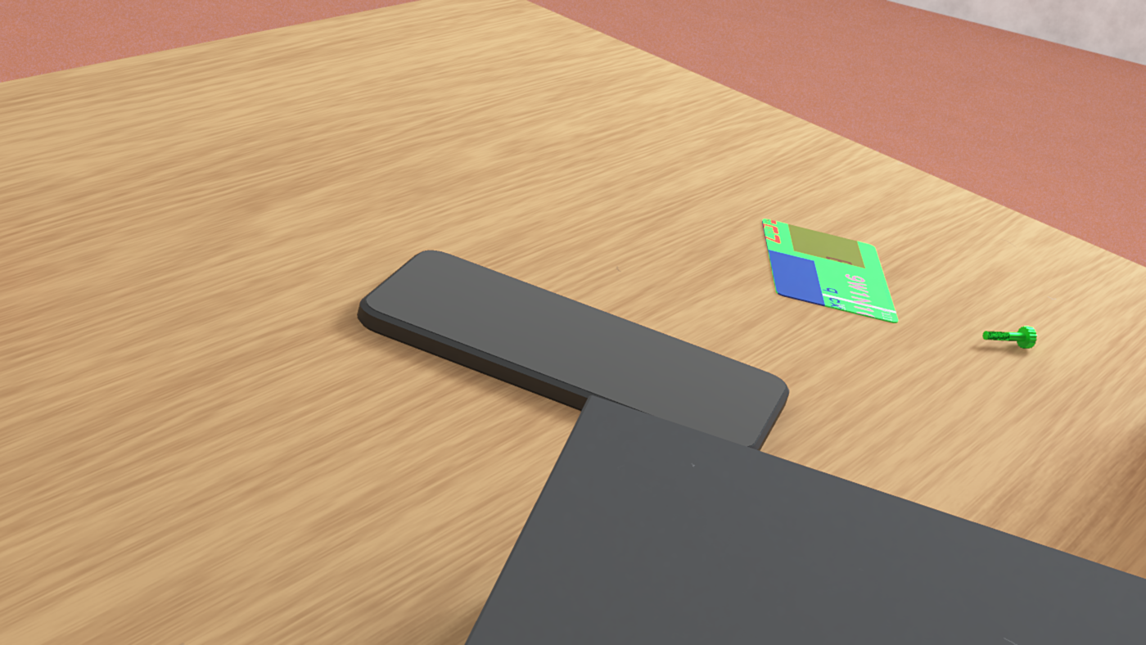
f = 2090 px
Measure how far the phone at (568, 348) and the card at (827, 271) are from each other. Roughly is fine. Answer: Straight line: 8 inches.
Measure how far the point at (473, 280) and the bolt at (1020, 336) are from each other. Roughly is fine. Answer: Straight line: 10 inches.
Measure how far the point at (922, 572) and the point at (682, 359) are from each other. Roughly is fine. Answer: Straight line: 9 inches.
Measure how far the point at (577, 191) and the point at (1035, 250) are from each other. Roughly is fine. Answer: Straight line: 9 inches.
